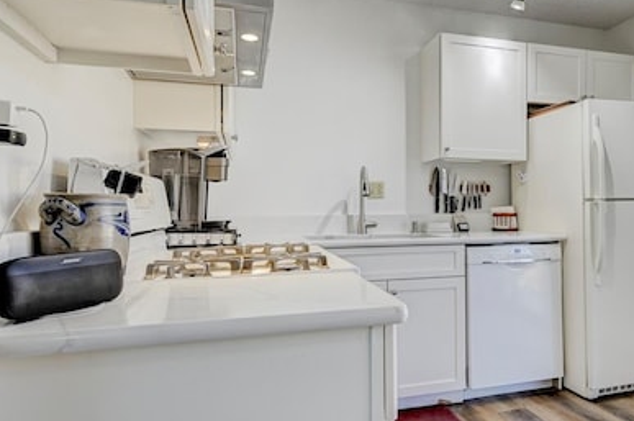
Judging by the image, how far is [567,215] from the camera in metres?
2.43

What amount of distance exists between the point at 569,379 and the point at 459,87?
180cm

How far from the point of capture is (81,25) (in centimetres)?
100

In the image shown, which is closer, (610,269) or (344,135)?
(610,269)

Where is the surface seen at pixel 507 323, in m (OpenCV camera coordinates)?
(1.03, 0.61, 2.35)

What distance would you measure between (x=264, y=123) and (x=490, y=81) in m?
1.40

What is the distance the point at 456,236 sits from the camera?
8.29 feet

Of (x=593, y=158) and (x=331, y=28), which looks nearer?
(x=593, y=158)

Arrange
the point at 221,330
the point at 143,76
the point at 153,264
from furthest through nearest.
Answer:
the point at 143,76, the point at 153,264, the point at 221,330

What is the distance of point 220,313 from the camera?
788 mm

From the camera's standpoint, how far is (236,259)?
138 cm

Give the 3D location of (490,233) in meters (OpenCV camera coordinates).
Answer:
(1.13, 0.15, 2.84)

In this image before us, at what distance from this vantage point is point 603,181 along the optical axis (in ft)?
7.31

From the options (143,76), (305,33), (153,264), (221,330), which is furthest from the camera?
(305,33)

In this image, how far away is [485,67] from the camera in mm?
2708

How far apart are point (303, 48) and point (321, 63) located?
13cm

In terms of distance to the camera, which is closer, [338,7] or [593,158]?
[593,158]

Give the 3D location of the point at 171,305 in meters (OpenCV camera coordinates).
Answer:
(-0.25, 0.17, 0.88)

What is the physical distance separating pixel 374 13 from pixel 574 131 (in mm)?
1444

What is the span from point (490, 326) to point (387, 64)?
1736 mm

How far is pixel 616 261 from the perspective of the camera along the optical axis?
7.38 ft

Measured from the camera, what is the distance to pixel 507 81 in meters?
2.73

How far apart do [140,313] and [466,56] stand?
2469mm
